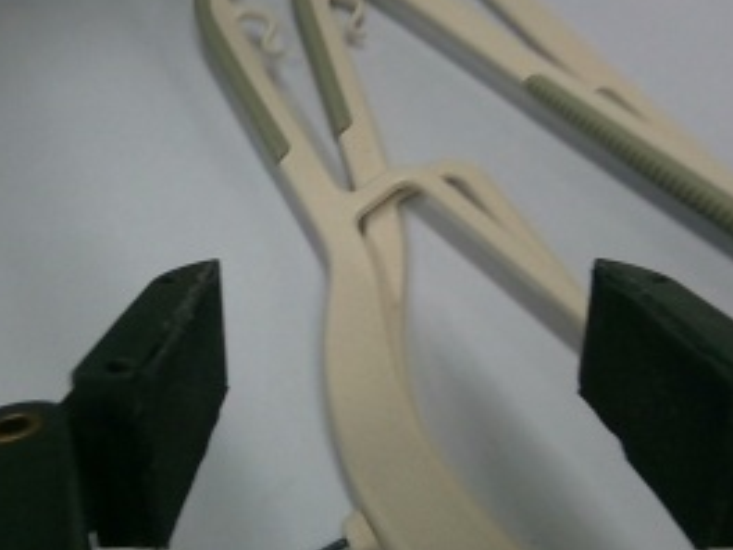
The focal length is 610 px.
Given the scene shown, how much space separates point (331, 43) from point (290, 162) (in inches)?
2.11

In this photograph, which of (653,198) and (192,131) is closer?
(653,198)

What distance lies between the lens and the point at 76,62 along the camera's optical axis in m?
0.211

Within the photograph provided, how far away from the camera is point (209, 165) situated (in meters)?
0.181

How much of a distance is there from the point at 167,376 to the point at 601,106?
0.500ft

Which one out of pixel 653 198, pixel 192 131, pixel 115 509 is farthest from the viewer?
pixel 192 131

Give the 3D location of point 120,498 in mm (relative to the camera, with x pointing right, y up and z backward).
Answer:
(-28, -25, -68)

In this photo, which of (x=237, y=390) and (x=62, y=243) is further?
(x=62, y=243)

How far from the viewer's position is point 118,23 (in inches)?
8.69

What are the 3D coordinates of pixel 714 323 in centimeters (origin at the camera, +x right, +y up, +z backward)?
(4.3, -0.6, -7.6)

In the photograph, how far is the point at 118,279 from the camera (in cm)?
16.2

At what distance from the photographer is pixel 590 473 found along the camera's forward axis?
0.423ft

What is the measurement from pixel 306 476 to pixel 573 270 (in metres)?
0.082

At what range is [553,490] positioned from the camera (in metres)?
0.128

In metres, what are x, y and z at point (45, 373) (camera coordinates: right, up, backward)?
(-0.081, -0.025, -0.149)

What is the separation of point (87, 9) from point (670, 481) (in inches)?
9.65

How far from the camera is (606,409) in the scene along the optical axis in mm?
93

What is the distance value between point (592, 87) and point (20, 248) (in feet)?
0.579

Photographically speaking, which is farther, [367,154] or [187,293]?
[367,154]

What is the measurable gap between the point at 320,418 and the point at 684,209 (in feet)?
0.360

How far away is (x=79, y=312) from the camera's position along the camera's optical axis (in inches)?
6.22

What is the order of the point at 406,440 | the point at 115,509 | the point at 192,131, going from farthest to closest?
the point at 192,131 > the point at 406,440 > the point at 115,509

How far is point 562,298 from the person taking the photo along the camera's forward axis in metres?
0.148
